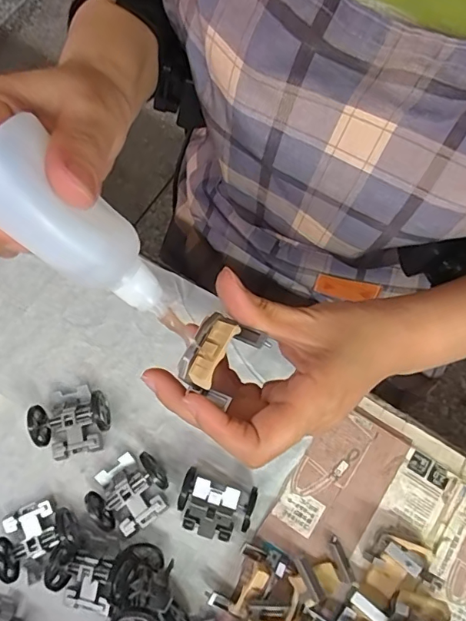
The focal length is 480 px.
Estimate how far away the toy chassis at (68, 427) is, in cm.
32.1
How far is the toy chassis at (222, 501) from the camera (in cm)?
30.5
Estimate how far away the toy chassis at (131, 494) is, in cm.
31.0
